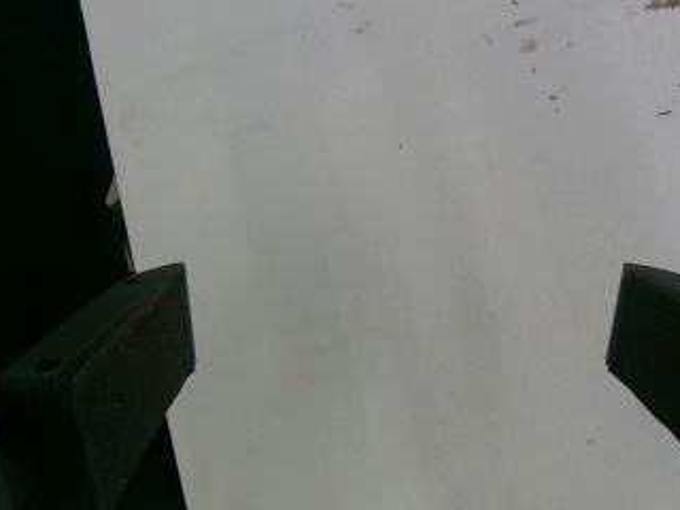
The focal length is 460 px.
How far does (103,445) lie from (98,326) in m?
0.017

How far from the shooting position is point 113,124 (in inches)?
8.27

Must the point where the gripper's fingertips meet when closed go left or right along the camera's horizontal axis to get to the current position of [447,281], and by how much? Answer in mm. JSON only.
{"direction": "right", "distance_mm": 29}

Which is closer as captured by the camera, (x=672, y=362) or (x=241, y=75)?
(x=672, y=362)

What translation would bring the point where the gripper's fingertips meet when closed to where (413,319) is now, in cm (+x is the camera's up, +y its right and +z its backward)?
(-1.9, 1.6, -7.0)

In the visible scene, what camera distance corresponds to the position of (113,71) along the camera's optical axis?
0.694ft

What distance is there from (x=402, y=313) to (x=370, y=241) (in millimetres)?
32

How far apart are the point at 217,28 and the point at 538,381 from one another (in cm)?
19.8

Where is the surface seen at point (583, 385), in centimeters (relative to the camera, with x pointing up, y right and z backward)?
(-4.9, 9.2, -17.0)

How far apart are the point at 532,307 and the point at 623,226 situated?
46mm

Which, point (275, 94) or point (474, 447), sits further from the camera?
point (275, 94)

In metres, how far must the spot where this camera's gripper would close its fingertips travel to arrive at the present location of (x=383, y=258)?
0.074

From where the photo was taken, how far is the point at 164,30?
0.208 metres

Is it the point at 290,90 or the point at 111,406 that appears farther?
the point at 290,90

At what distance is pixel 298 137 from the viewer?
194 millimetres

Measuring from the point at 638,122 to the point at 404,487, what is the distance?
0.167 metres

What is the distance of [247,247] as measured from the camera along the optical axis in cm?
19.6

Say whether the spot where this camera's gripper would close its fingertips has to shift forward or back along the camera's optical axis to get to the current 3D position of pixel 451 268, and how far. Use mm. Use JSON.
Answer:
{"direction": "forward", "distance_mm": 68}

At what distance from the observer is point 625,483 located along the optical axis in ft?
0.543

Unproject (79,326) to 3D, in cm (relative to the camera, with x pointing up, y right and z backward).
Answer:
(-1.1, -3.8, -6.9)

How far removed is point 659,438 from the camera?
164 millimetres

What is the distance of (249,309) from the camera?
19.5 cm

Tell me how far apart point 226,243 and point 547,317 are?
0.435 ft

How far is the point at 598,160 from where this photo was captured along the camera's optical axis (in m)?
0.172

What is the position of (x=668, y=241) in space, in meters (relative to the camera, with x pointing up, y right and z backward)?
(0.005, 0.123, -0.167)
